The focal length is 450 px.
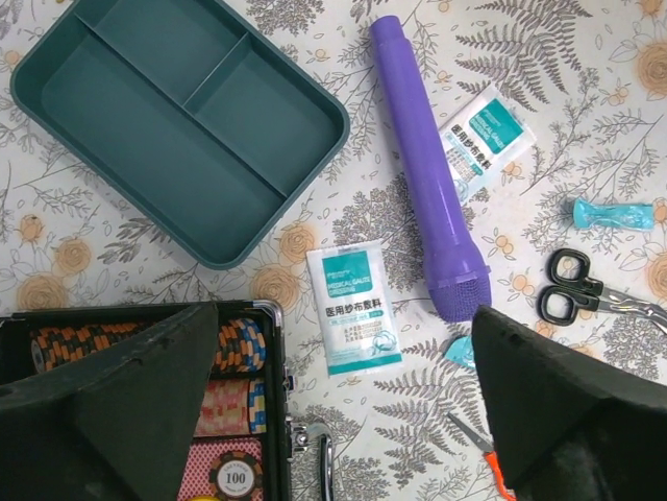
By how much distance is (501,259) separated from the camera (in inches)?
14.15

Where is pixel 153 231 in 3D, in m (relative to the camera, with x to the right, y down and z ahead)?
(-0.141, -0.015, 0.357)

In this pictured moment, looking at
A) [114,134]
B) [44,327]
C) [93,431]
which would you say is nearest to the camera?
[93,431]

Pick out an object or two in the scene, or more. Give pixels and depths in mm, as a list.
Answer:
- purple torch (427, 167): 326 mm
- gauze packet (353, 309): 355 mm

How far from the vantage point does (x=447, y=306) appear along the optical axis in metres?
0.32

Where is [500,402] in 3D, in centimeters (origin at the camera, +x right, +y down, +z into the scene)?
(4.5, 4.0, 11.7)

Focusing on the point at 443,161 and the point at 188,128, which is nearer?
the point at 443,161

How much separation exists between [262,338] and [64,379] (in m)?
0.24

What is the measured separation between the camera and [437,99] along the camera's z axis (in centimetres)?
36.0

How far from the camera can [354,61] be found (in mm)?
360

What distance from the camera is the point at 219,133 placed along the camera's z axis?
35.7 centimetres

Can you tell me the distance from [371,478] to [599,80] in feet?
1.23

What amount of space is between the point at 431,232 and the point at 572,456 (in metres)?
0.25

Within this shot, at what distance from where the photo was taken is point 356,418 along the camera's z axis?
1.174 feet

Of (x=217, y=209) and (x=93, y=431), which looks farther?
(x=217, y=209)

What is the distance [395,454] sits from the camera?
35.8cm

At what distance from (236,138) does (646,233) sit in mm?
345

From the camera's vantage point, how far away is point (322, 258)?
35.5 cm
